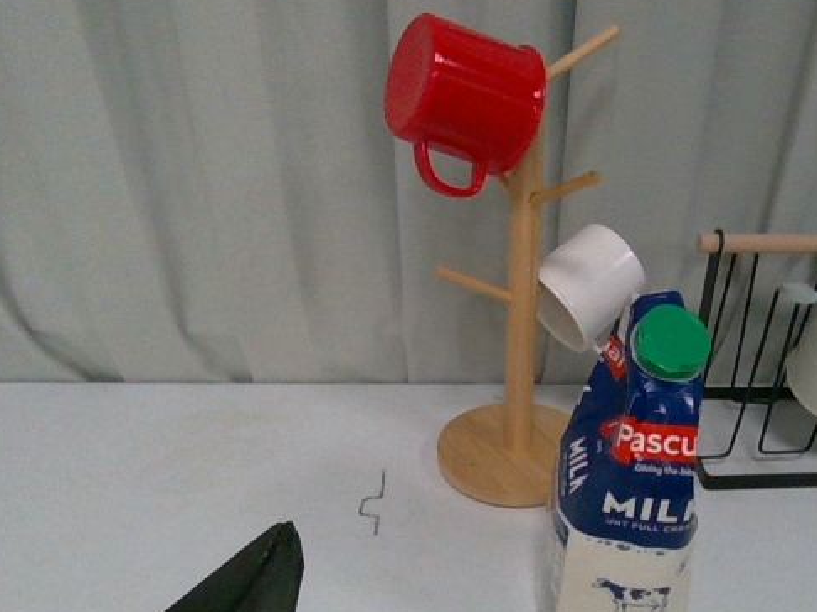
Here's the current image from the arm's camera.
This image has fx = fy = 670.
Checking alignment with the green cap @ (673, 343): does the arm go left or right?
A: right
B: left
Answer: A
In your own frame, how far and which ways do you need to move to touch the cup @ (466, 91)?
A: 2.8 cm to the right, 2.9 cm up and 30.6 cm forward
B: 2.8 cm to the left, 2.9 cm up and 30.6 cm forward
C: 2.8 cm to the right, 2.9 cm down and 30.6 cm forward
D: 2.8 cm to the left, 2.9 cm down and 30.6 cm forward
Answer: B
Which direction and how far sideways to align the fingertips with the wooden stand @ (496, 449)?
Answer: 1.3 cm to the left.
Does the TCP fall short of the green cap @ (673, 343) after 40 cm along its heading?
A: No
B: Yes
Answer: A
